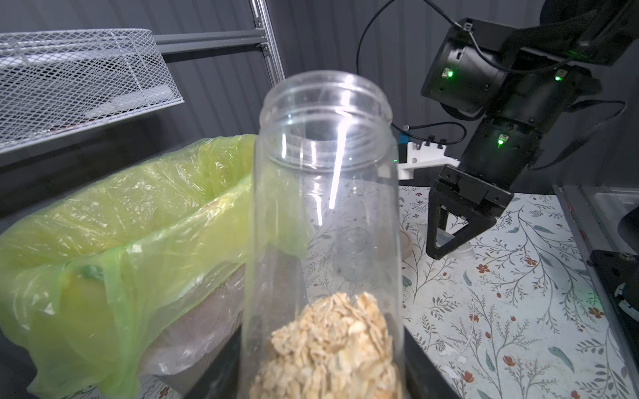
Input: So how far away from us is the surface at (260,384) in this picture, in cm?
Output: 6.0 cm
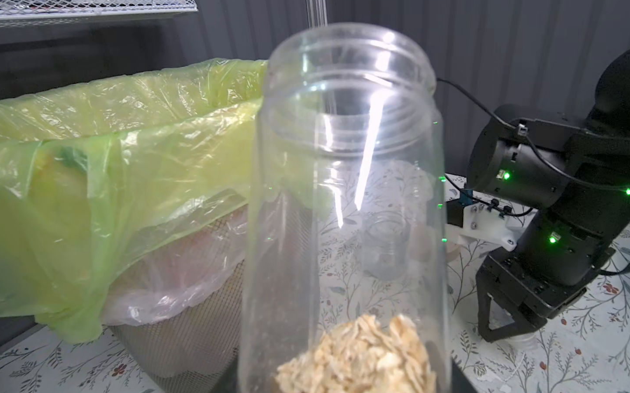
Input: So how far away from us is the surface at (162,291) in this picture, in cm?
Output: 21.6 cm
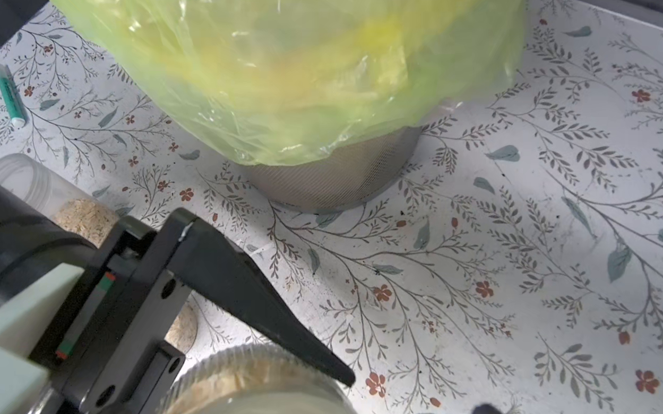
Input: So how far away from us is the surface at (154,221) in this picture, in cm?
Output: 39.9 cm
